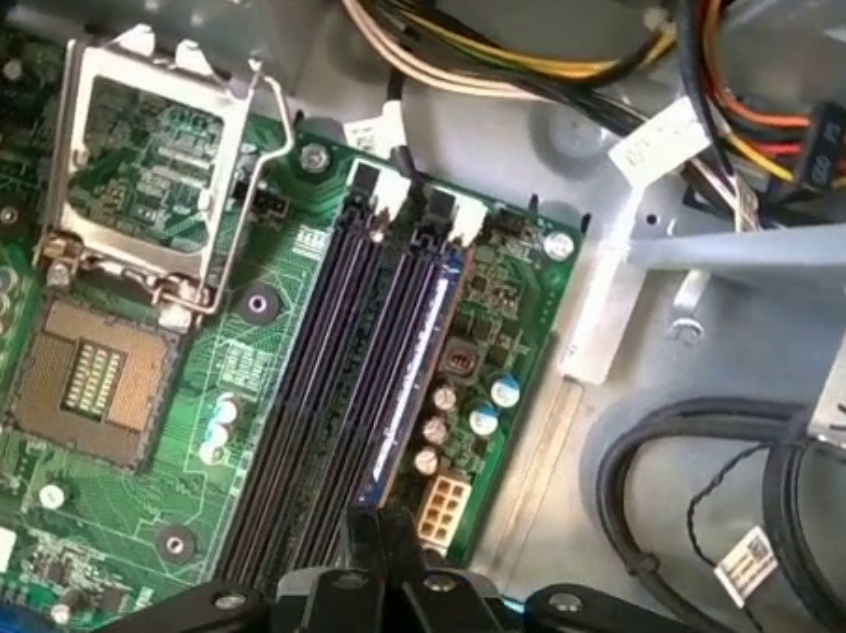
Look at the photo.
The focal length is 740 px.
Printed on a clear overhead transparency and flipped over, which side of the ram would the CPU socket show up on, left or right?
right
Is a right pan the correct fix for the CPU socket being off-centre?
no
